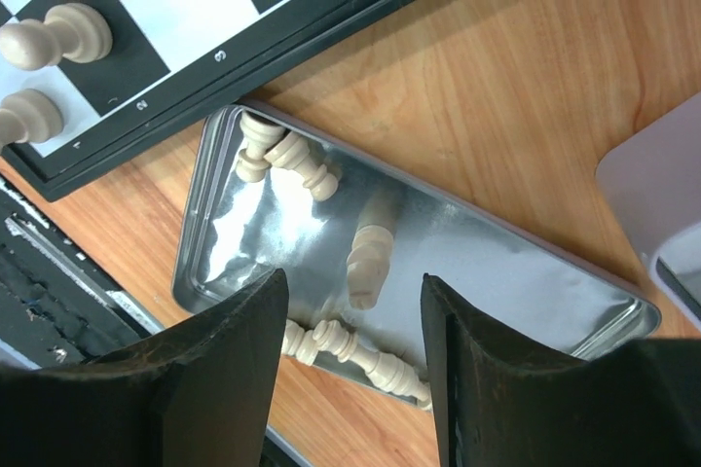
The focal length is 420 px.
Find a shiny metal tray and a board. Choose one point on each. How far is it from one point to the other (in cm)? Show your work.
Shiny metal tray: pixel (259, 228), depth ≈ 18.4 cm
Board: pixel (199, 49), depth ≈ 12.4 cm
Offset in the image plane ≈ 5.3 cm
Depth offset = 18.4 − 12.4 = 6.0 cm
Total distance = √(offset in the image plane² + depth offset²) = √(5.3² + 6.0²) = 8.0 cm
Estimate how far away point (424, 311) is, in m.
0.13
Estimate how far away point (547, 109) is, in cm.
13.9
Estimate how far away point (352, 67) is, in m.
0.14
